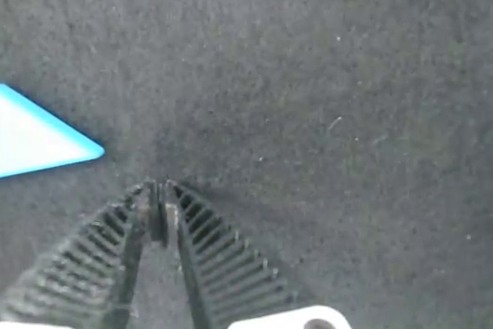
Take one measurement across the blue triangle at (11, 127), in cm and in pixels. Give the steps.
Physical span ≈ 2.5 cm
Endpoints: (3, 84), (20, 173)
Span in the image = sqrt((20 - 3)^2 + (173 - 84)^2) = 91 px
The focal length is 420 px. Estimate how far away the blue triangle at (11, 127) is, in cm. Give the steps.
Depth = focal length * physical span / span in the image = 420 * 2.5 / 91 = 11.5 cm
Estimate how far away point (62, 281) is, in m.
0.086
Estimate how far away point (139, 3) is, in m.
0.113
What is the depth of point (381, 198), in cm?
12.0
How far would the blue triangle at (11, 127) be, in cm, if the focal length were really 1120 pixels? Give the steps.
Depth = focal length * physical span / span in the image = 1120 * 2.5 / 91 = 30.8 cm
